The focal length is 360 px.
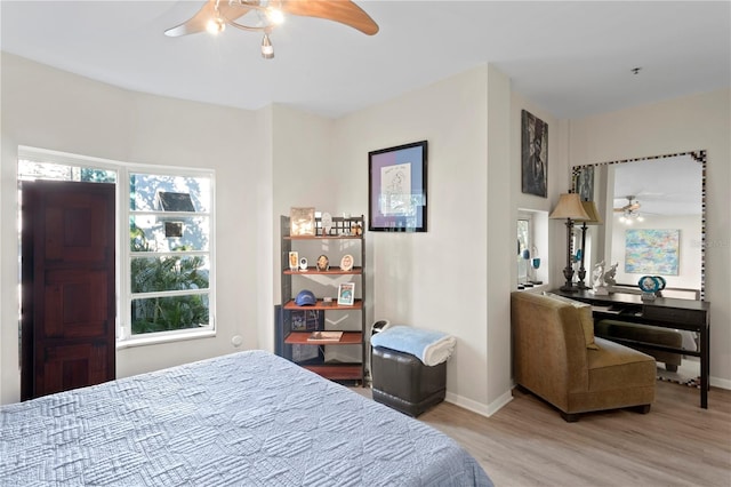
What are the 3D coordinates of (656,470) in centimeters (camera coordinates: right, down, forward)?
(163, 127, 199)

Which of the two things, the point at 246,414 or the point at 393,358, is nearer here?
the point at 246,414

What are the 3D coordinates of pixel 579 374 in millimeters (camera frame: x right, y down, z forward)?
(1516, 926, 2518)

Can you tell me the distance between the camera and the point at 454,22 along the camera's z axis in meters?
2.06

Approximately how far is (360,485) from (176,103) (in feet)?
11.1

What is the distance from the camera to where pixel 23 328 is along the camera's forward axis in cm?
243

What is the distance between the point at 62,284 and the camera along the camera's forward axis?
2551 mm

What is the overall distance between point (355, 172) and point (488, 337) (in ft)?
6.52

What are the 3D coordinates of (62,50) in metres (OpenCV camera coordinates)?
(-2.01, -1.28, 2.36)

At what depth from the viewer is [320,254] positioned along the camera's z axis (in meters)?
3.75

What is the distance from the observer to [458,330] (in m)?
2.80

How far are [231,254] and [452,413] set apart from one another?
2.45 m

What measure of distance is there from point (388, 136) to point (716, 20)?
221 centimetres

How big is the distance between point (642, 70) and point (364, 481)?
3344 millimetres

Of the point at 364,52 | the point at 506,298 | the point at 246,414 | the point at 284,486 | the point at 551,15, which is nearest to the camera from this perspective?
the point at 284,486

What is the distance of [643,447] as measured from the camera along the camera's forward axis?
2.21 m

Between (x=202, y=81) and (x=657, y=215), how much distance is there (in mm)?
4188

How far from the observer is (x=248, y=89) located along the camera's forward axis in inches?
120

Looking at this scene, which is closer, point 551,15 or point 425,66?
point 551,15

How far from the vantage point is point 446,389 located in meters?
2.88

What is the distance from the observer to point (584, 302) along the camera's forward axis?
3.39m

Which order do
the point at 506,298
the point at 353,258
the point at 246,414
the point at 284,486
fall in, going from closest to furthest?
the point at 284,486 → the point at 246,414 → the point at 506,298 → the point at 353,258

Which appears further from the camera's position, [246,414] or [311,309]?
[311,309]
